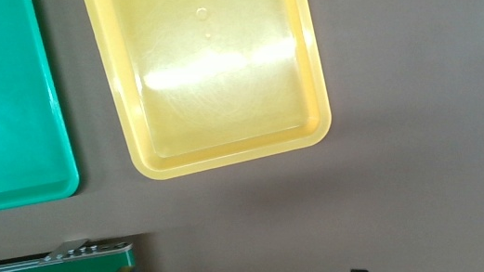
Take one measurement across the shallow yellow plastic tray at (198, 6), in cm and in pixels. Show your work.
True span ~ 26.3 cm
Edge pixels: (101, 54), (309, 11)
Span in the image = sqrt((309 - 101)**2 + (54 - 11)**2) = 212 px
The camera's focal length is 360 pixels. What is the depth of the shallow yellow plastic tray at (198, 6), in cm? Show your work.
Distance from the camera = focal length * true span / span in the image = 360 * 26.3 / 212 = 44.7 cm
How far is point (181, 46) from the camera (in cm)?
47.1
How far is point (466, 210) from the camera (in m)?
0.518
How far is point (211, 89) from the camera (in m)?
0.481
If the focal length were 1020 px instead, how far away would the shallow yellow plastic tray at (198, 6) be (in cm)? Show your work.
Distance from the camera = focal length * true span / span in the image = 1020 * 26.3 / 212 = 126.5 cm
